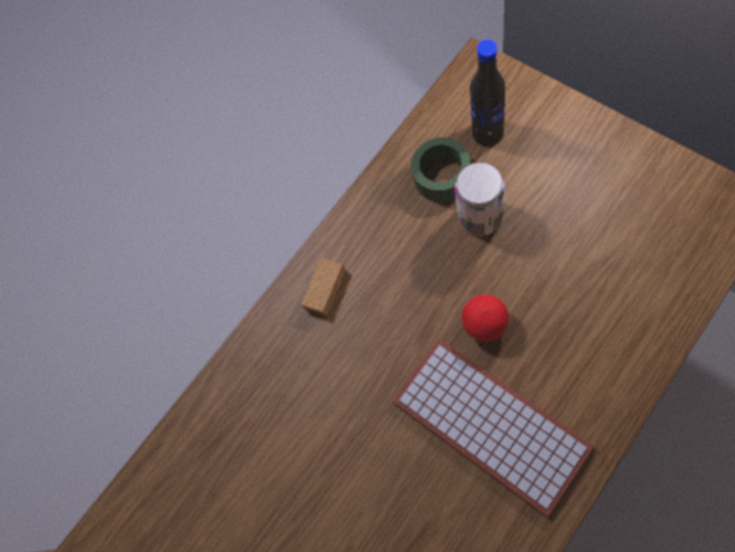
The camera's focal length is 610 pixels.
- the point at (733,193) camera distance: 40.1 inches
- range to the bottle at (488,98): 39.6 inches
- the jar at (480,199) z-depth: 38.2 inches
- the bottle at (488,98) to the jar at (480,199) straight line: 6.9 inches
